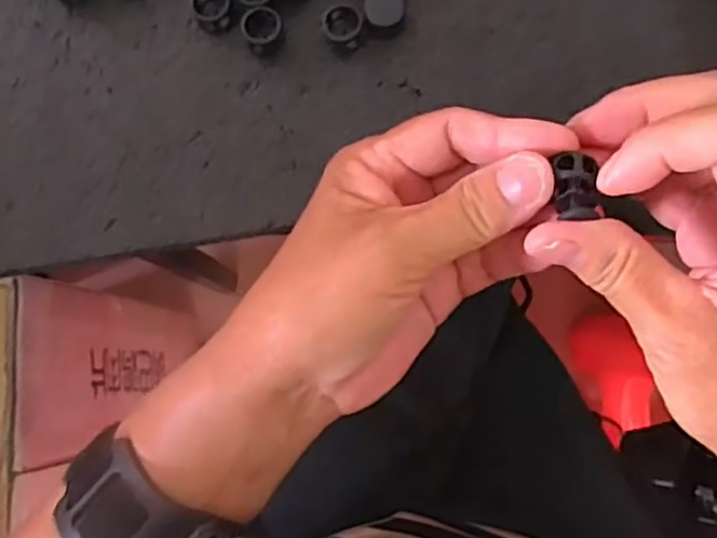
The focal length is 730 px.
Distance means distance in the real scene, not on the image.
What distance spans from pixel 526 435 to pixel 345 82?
258 mm

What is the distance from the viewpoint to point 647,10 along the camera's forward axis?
291 mm

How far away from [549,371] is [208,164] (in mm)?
269

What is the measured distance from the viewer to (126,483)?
0.793 feet

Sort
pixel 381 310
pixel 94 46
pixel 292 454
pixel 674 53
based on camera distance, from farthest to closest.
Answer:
pixel 94 46
pixel 674 53
pixel 292 454
pixel 381 310

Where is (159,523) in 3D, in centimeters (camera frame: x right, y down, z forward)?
(-6.4, 8.2, 24.3)

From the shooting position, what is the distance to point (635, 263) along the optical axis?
0.717 feet

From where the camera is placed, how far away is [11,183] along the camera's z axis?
308 mm

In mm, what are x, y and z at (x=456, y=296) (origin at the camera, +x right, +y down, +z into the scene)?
(37, 10, 278)

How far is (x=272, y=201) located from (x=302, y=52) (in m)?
0.066

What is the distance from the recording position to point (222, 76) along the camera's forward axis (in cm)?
31.0

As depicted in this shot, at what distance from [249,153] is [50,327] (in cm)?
44.4

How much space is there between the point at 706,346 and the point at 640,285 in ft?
0.082

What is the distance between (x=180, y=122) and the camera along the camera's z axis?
0.307 m

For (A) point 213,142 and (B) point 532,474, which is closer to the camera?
(A) point 213,142

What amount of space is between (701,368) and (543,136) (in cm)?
8.4

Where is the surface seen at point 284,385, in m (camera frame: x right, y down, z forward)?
(-0.023, 0.037, 0.238)

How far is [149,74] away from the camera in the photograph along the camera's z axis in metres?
0.315

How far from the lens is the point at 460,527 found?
398mm

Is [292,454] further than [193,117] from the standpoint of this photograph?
No

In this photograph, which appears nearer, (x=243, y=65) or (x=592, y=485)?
(x=243, y=65)

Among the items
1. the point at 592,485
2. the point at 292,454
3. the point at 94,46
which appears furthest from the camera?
the point at 592,485

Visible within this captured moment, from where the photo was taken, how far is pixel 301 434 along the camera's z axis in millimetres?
254
